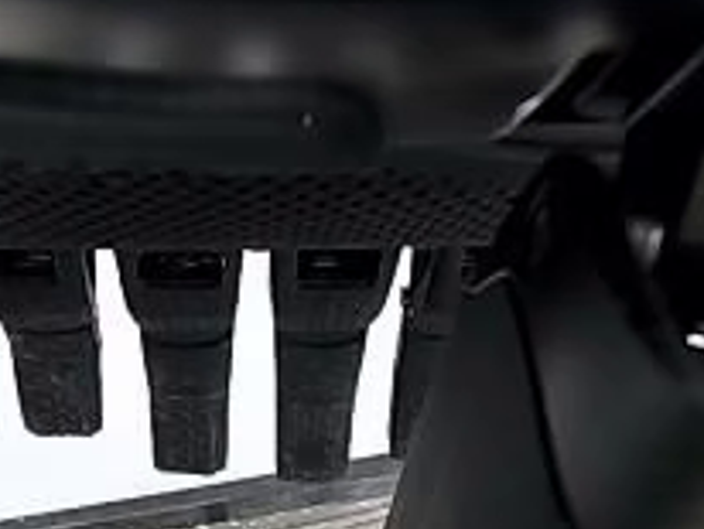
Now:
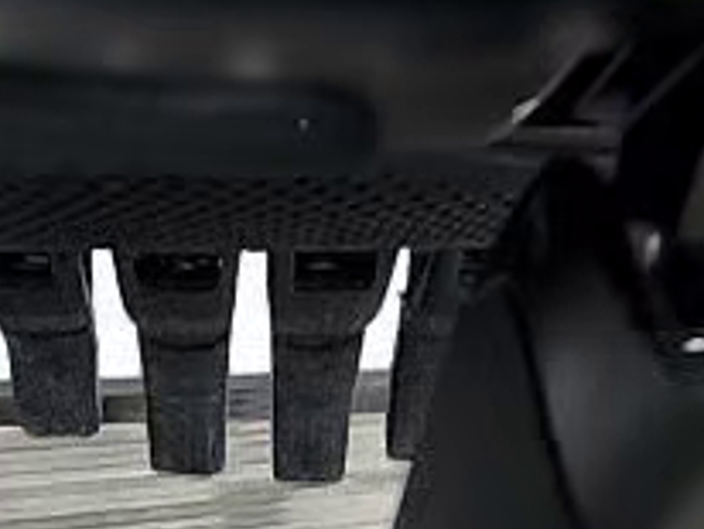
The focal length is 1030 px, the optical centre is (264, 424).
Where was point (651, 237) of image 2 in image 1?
on the gripper
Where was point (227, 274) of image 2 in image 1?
on the gripper
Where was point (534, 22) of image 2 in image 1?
on the gripper
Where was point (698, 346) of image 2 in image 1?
on the gripper
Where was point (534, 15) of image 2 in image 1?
on the gripper
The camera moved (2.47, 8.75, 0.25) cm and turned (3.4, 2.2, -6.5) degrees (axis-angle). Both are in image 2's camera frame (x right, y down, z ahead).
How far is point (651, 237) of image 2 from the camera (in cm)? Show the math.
Same point in image 1: it moves with the camera, so can't triangulate
Estimated depth ≈ 5.9 cm
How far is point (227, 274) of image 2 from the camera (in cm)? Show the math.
Same point in image 1: it moves with the camera, so can't triangulate
Estimated depth ≈ 13.3 cm
